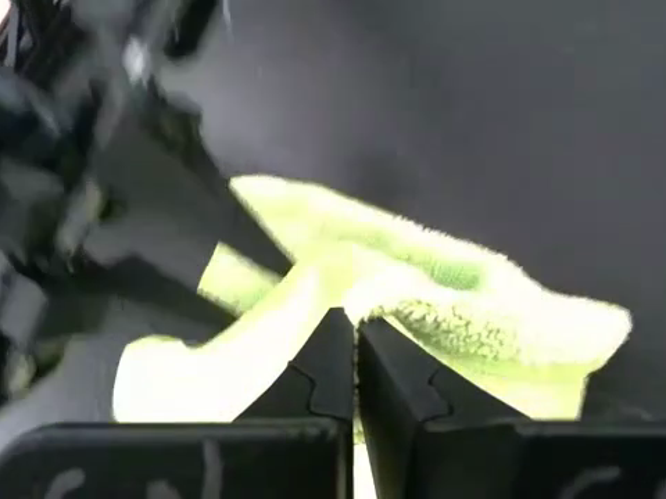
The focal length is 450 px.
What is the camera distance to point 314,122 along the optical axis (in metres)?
0.236

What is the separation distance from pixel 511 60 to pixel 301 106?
10.4cm

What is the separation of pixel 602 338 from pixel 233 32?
253mm

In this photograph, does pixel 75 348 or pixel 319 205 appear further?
pixel 75 348

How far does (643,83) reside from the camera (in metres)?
0.174

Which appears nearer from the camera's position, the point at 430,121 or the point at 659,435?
the point at 659,435

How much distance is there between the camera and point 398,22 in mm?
225

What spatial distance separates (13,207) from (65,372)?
19.4 cm

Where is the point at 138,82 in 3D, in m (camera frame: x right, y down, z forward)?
(-0.061, -0.053, 0.138)

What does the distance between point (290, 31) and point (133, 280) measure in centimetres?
16.9

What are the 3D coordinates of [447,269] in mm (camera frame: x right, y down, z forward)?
(45, 8, 182)

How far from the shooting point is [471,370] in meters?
0.151

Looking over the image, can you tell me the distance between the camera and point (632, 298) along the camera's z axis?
6.45 inches

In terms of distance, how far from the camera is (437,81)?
21.1 centimetres

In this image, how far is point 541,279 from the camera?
17.7cm

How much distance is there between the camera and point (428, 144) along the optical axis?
207mm

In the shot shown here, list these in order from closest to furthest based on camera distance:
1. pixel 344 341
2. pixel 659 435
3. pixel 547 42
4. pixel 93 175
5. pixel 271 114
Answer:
pixel 659 435 → pixel 344 341 → pixel 93 175 → pixel 547 42 → pixel 271 114

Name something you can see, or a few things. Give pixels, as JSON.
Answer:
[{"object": "towel", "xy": [398, 308]}]
